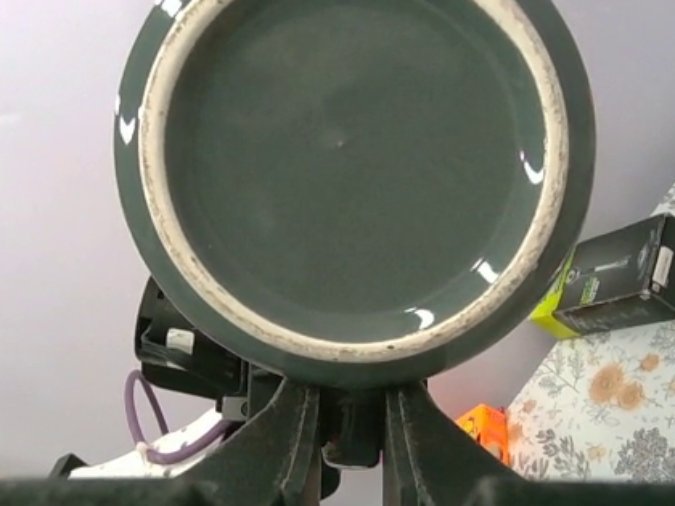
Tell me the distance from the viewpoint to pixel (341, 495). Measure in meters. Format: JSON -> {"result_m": 0.857}
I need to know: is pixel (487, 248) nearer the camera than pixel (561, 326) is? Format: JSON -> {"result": true}
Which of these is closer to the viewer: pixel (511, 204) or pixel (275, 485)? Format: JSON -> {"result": "pixel (275, 485)"}
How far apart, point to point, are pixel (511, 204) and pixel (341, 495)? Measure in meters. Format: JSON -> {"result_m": 0.827}
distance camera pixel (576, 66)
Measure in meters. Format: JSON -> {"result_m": 0.102}
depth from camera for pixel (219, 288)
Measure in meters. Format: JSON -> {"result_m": 0.107}
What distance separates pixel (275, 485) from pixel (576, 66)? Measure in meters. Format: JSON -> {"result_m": 0.079}
